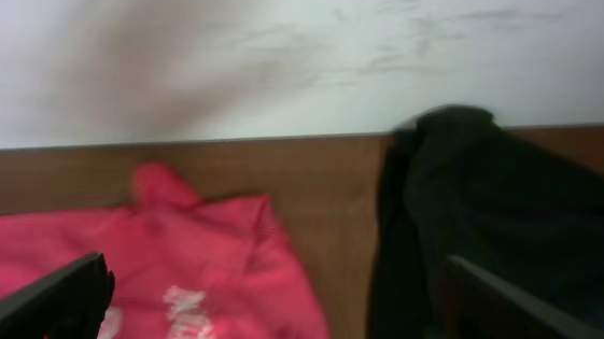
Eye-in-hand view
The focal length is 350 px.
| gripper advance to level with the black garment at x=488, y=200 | 21.6cm. |
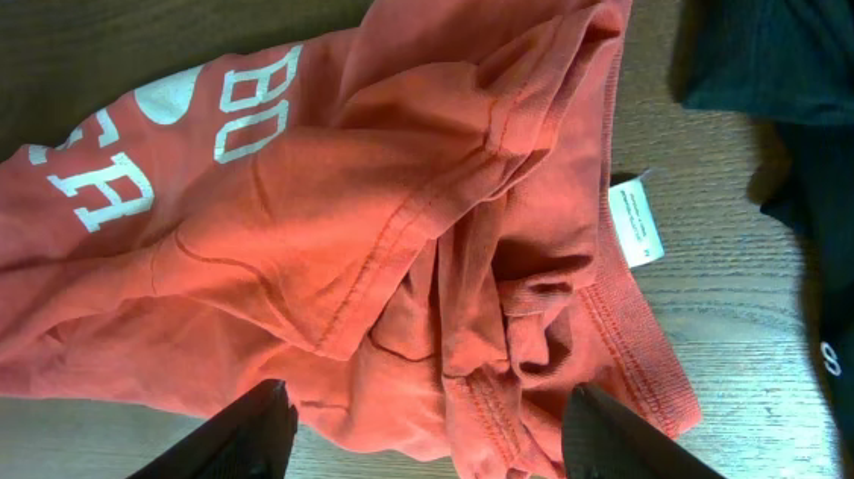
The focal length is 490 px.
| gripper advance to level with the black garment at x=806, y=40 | 8.9cm. |
